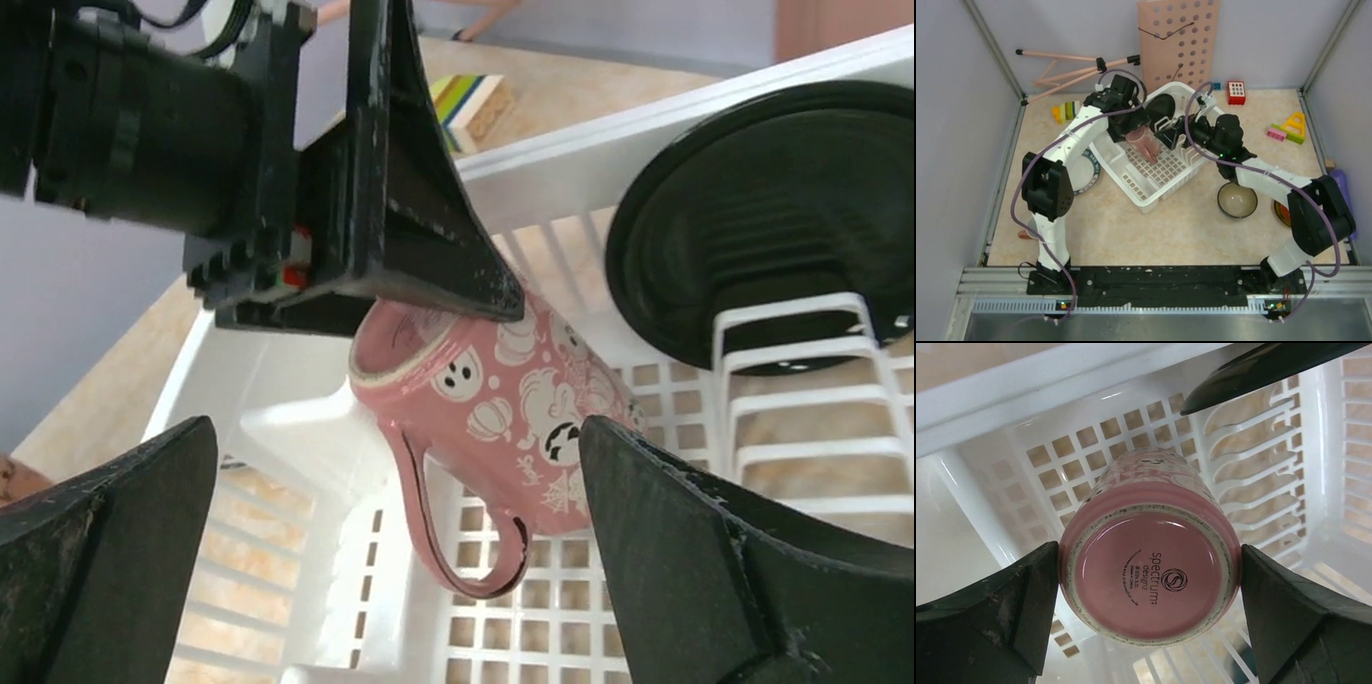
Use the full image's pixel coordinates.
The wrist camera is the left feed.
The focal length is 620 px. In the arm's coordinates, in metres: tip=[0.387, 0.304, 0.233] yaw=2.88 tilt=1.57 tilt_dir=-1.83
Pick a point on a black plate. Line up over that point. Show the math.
Black plate: at (811, 211)
Where the gripper would land: (592, 637)
Offset right in the picture ~ 0.139 m
Offset up in the picture ~ 0.128 m
Picture right, in the arm's axes = (cos(yaw), sin(yaw)) = (cos(2.88), sin(2.88)) = (-0.966, 0.259)
Picture up, in the arm's axes = (-sin(yaw), cos(yaw)) = (-0.259, -0.966)
Move = offset right * picture right + offset up * picture up = 0.139 * (-0.966, 0.259) + 0.128 * (-0.259, -0.966) = (-0.167, -0.088) m
New position = tip + move = (0.387, 0.304) + (-0.167, -0.088) = (0.220, 0.216) m
Distance to move = sqrt((-0.167)**2 + (-0.088)**2) = 0.189 m
Lined up before the move (within 0.02 m)? 0.189 >= 0.02, so no
